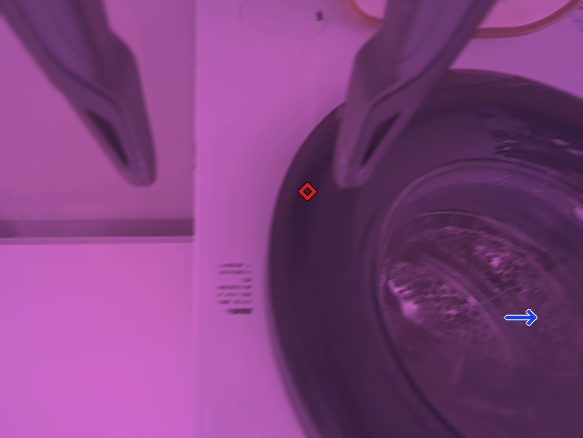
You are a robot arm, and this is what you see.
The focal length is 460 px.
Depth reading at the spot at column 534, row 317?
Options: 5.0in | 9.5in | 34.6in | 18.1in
18.1in
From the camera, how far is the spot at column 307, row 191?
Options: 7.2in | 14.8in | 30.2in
14.8in
